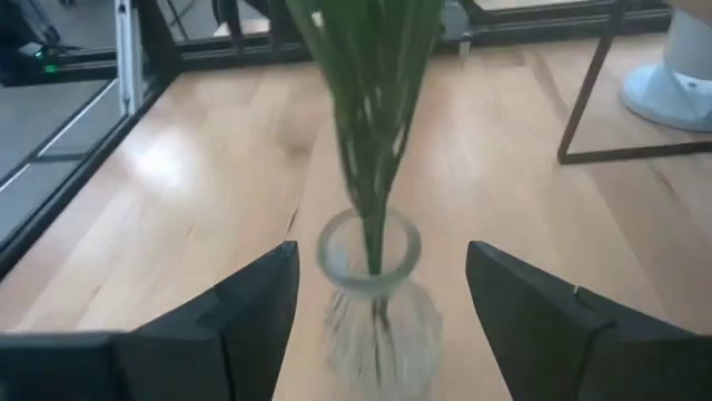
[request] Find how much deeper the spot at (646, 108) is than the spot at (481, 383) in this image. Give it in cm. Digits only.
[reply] 13
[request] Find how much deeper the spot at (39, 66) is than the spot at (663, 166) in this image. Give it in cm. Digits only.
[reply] 26
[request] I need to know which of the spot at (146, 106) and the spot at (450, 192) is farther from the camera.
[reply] spot at (146, 106)
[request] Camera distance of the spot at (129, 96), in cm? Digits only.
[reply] 45
